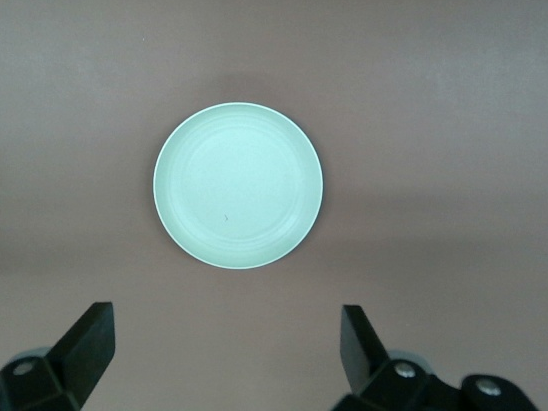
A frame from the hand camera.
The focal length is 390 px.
Ignoring sideways offset, the green plate located at (239, 176) is ahead of the fingertips along the tool axis by 15 in.
